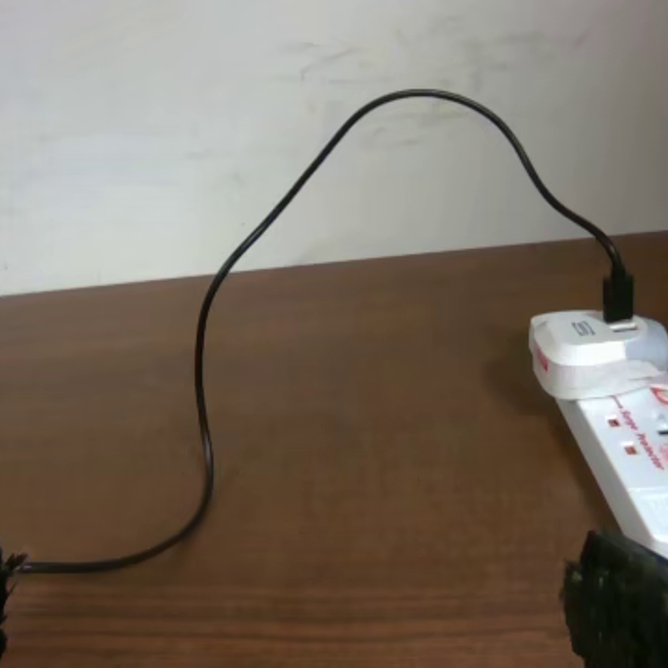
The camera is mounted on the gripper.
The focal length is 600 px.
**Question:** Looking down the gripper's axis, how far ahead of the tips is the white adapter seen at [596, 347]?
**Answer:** 229 millimetres

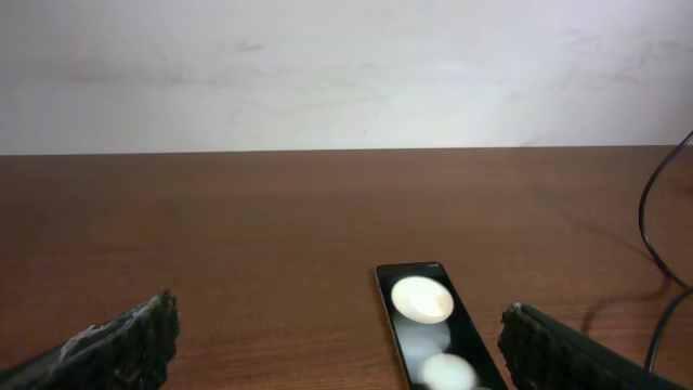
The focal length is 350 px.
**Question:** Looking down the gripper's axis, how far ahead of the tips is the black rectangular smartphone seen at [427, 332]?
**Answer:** 143 millimetres

